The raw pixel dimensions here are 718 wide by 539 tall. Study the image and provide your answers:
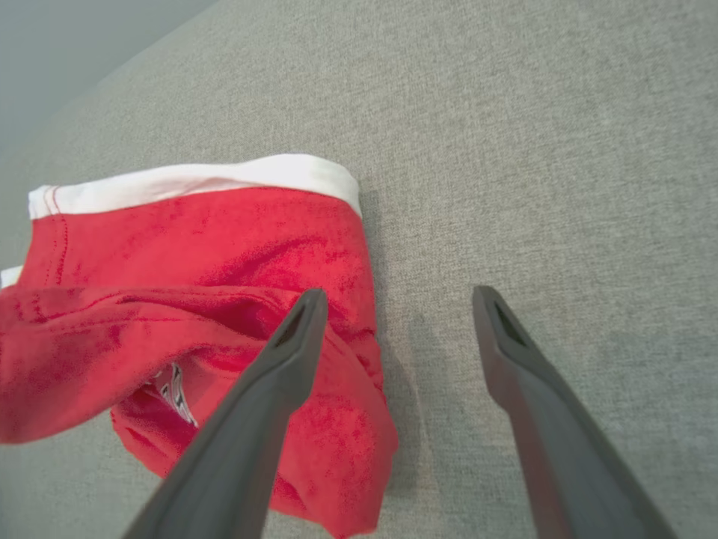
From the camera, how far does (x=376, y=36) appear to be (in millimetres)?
189

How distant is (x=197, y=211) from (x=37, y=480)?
0.821 ft

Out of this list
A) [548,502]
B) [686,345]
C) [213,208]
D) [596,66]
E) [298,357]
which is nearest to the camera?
[548,502]

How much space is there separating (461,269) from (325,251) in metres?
0.057

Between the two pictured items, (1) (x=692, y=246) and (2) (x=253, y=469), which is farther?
(1) (x=692, y=246)

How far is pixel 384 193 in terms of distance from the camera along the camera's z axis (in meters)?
0.167

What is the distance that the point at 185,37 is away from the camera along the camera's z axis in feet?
0.958

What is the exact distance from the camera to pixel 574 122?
5.31 inches

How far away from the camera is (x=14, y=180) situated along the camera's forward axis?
0.391 meters

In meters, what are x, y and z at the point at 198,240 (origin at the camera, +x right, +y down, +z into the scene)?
(-0.077, -0.014, 0.182)

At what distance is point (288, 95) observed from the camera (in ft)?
0.683

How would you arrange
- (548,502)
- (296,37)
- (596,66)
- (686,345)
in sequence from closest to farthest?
(548,502) < (686,345) < (596,66) < (296,37)

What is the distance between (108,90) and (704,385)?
45.1 centimetres

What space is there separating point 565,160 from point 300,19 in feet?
0.596

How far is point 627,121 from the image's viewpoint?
0.127m

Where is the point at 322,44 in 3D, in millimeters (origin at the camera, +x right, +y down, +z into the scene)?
(-20, -126, 206)

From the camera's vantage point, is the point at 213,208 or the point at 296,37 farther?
the point at 296,37

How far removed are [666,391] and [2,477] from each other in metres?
0.443

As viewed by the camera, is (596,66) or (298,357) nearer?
(298,357)

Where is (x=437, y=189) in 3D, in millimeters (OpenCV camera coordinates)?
(34, -34, 155)

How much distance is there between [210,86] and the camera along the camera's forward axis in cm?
25.0

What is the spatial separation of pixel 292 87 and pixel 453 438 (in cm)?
19.4

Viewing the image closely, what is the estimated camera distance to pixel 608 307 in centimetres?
12.0
